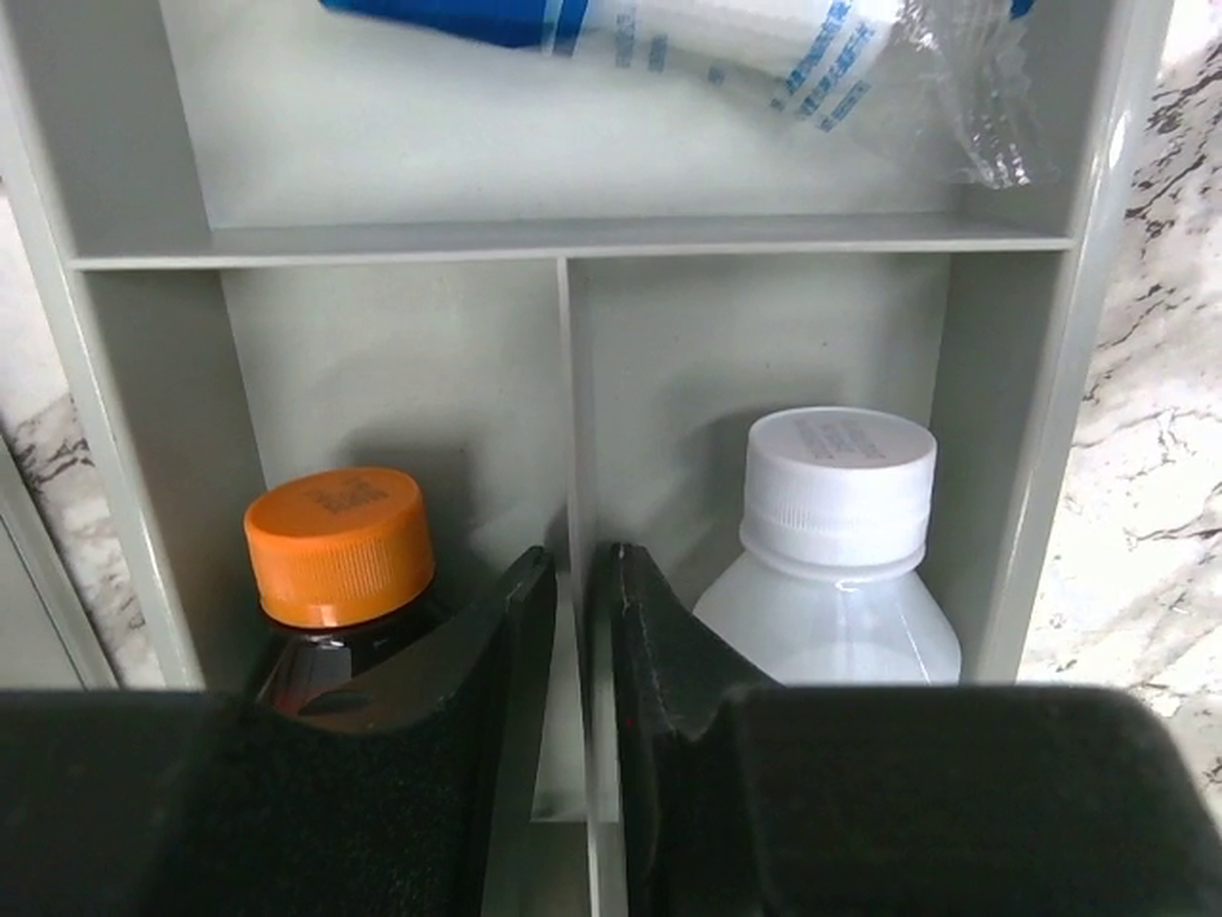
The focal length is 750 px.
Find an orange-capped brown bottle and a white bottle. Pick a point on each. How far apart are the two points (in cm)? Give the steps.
Orange-capped brown bottle: at (340, 549), depth ~ 11.4 cm
White bottle: at (825, 602), depth ~ 11.5 cm
Gap in the image plane ~ 7.5 cm
Depth gap = 11.5 - 11.4 = 0.1 cm
Distance = sqrt(gap in the image plane**2 + depth gap**2) = sqrt(7.5**2 + 0.1**2) = 7.5 cm
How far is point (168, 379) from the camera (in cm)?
11.9
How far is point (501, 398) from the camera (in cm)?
14.1
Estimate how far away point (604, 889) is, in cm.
14.5
